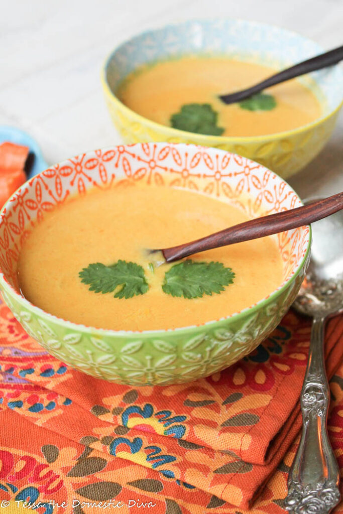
What's the camera's distance to the creamy carrot soup seen at (129, 242)? Use cm. Tell me briefly. Answer: Roughly 42.9 centimetres.
Which is at less depth: the spot at (77, 306) or the spot at (98, 209)? Tell me briefly. Answer: The closer one is the spot at (77, 306).
Is the cilantro garnish seen at (197, 279) less than 31 centimetres out from the lens? Return a boolean. Answer: false
How far does the camera sit from the spot at (107, 267)? Use cm. Tell me briefly. Answer: The spot at (107, 267) sits about 41.0 centimetres away.
is the camera less than 30 centimetres away from the spot at (107, 250)
Return a boolean. Answer: false
Find the distance between the cilantro garnish seen at (197, 279) and the creamy carrot soup seen at (129, 242). Use cm. Tell me briefly. Answer: Around 4.5 centimetres, point to point.
